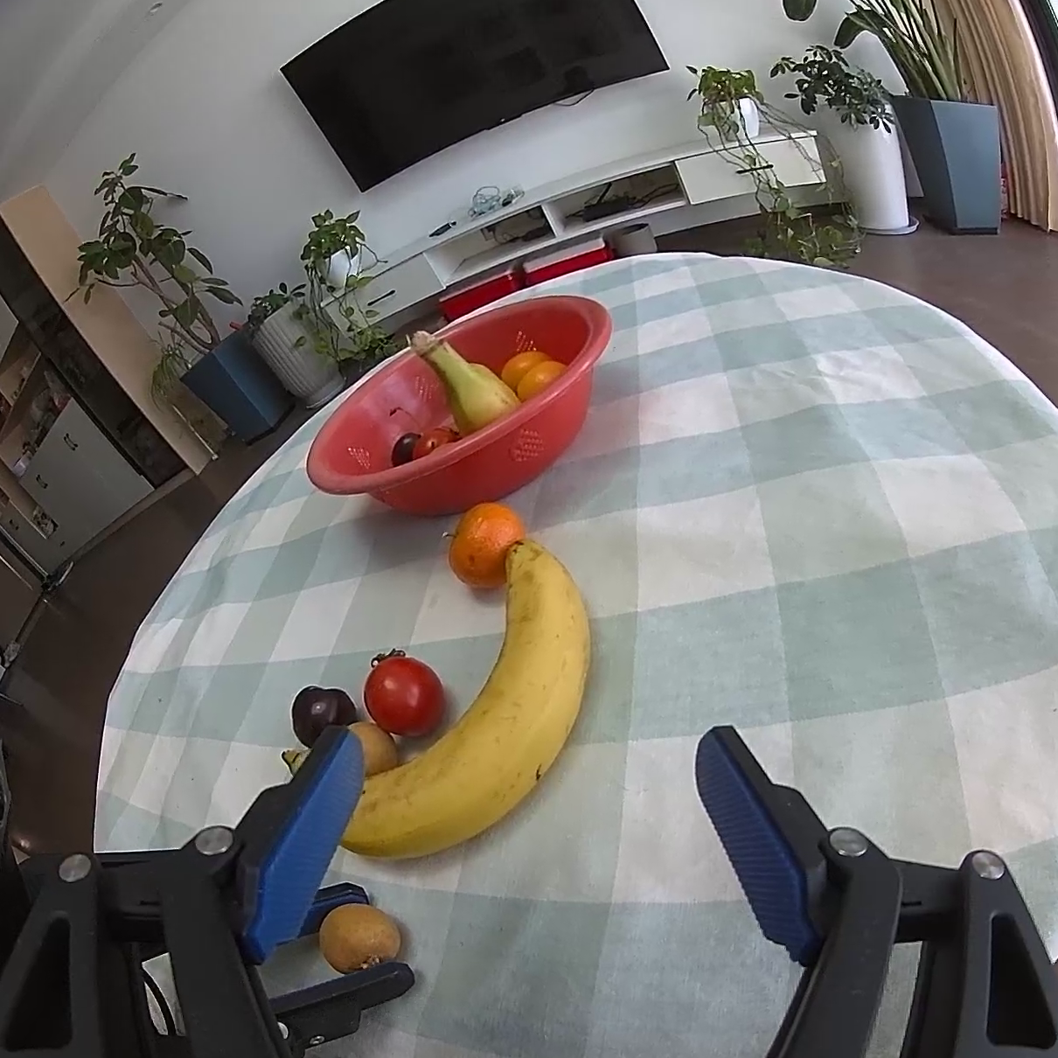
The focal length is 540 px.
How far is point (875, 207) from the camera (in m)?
1.22
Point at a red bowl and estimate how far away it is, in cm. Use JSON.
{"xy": [488, 465], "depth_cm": 24.7}
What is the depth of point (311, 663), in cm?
26.8
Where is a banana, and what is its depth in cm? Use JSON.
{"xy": [444, 796], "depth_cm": 15.3}
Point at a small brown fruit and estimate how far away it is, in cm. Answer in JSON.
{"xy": [357, 935], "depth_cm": 13.8}
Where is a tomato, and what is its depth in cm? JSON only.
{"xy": [405, 702], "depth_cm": 19.1}
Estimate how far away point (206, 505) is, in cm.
224.5
